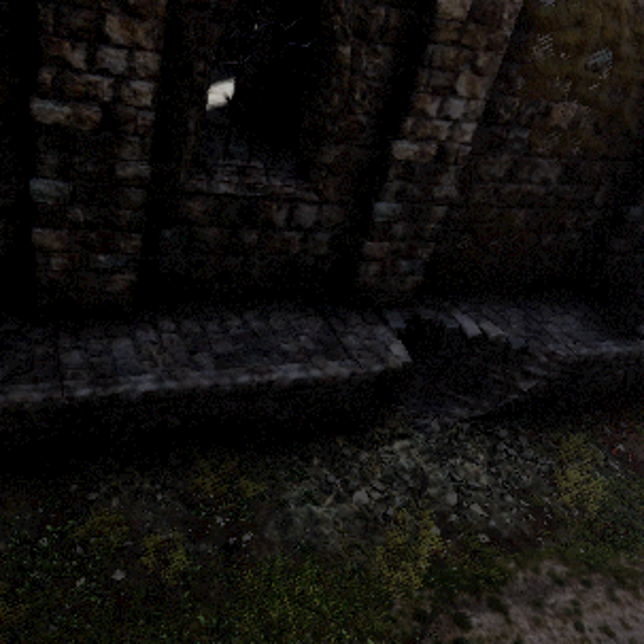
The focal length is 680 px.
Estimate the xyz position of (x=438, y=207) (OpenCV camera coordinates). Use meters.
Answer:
(1.79, -1.80, 10.44)

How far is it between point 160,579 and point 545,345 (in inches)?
285

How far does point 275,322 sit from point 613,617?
5.89 meters

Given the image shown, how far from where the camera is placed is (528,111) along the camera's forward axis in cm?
1039

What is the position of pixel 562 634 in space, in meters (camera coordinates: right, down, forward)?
(2.85, 3.70, 8.44)

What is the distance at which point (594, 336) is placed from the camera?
40.1 ft

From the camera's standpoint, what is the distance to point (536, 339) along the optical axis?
11.7 metres

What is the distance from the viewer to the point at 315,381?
9.35 m

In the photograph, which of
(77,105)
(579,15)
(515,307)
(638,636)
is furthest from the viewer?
(515,307)

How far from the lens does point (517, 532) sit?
31.6ft

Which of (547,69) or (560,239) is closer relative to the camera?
(547,69)

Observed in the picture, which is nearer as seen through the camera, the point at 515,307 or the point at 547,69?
the point at 547,69

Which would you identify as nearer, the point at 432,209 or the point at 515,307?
the point at 432,209

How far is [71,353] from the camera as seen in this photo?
8.69 m

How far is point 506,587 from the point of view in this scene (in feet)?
28.8

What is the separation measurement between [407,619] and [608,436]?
589cm

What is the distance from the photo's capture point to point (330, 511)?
9.04 m

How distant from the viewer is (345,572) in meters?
8.31

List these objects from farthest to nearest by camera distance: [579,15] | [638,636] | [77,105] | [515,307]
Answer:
[515,307] → [579,15] → [638,636] → [77,105]

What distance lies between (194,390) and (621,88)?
27.0ft

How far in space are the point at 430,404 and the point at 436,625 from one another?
395 cm

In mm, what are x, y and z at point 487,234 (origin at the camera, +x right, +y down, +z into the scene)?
(2834, -1535, 11685)

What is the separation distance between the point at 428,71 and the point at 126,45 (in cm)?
393
